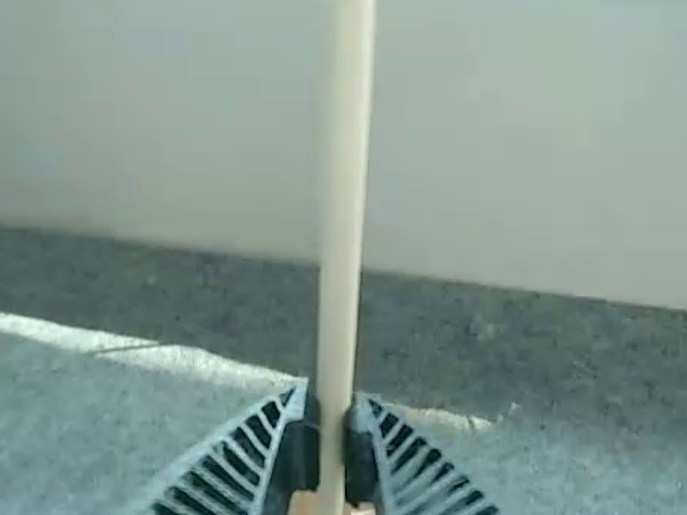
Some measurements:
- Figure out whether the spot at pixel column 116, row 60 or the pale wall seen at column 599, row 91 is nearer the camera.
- The pale wall seen at column 599, row 91.
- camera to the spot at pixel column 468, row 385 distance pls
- 38.6 cm.
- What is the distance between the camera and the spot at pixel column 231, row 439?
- 10.9 cm.
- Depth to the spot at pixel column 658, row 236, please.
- 39.4 cm.
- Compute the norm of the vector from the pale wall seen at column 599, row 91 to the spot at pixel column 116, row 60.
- 28.1 cm.
